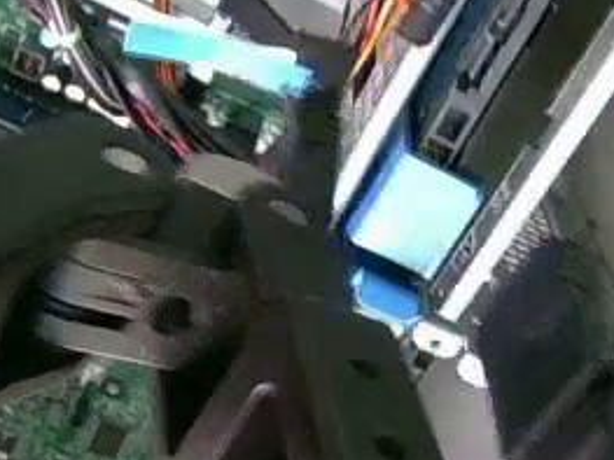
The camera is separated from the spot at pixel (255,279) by 0.101 m.
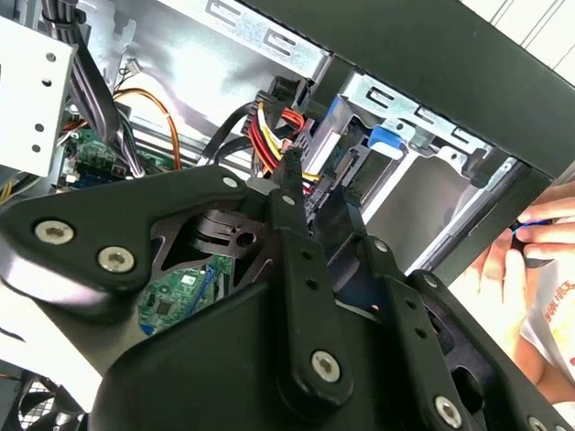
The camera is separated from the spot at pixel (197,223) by 0.103 m.
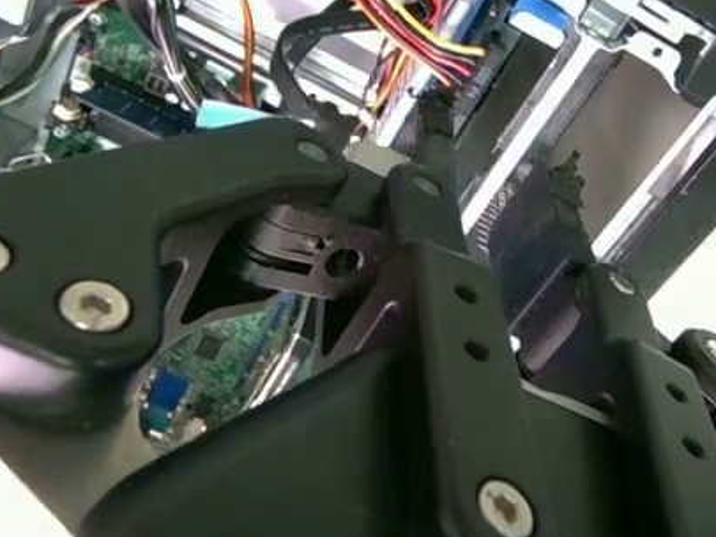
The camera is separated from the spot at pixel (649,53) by 0.199 m.
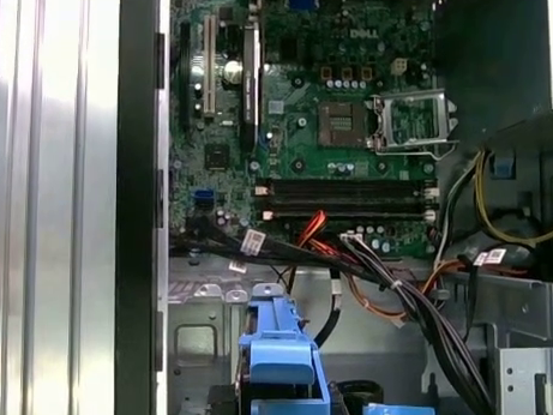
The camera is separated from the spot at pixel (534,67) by 0.319 m.
